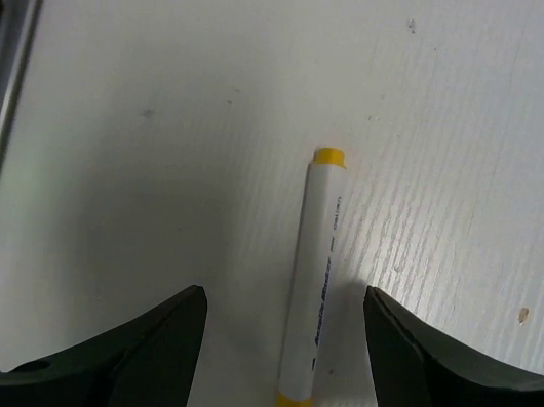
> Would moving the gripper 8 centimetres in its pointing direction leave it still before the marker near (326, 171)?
nope
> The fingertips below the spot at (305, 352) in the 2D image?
Nope.
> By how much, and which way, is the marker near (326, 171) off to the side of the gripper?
That's 1.6 centimetres right.
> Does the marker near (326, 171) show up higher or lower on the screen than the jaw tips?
In the frame, the marker near (326, 171) appears higher than the jaw tips.
